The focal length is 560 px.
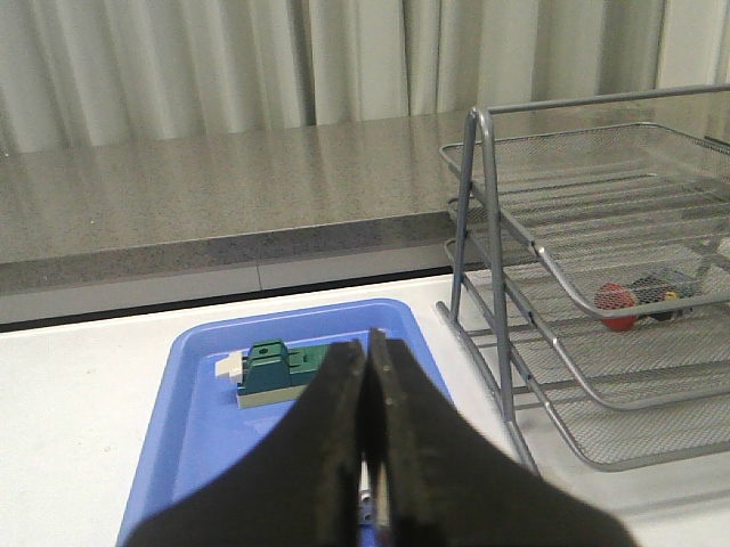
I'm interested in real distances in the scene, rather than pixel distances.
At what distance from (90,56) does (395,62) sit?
613 mm

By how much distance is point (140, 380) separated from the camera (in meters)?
0.600

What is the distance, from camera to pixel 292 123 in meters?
1.217

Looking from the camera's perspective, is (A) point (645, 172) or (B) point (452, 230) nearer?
(A) point (645, 172)

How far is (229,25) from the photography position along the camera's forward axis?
1.112 meters

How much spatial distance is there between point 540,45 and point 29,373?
1135 mm

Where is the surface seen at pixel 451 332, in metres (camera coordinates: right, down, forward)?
(0.098, 0.096, 0.639)

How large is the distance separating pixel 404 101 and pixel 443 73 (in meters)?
0.102

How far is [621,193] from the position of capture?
0.600m

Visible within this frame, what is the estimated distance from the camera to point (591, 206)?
0.578 m

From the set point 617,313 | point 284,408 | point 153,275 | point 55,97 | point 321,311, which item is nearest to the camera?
point 617,313

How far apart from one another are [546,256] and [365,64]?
2.973ft

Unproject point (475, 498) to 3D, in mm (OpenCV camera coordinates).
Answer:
(12, 28, 63)

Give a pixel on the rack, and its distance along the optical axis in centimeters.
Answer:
(606, 343), 57.4 centimeters

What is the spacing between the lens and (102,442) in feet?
1.704

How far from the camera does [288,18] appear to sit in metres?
1.122

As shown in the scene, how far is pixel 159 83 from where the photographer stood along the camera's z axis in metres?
1.129

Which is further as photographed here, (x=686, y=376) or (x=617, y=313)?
(x=686, y=376)
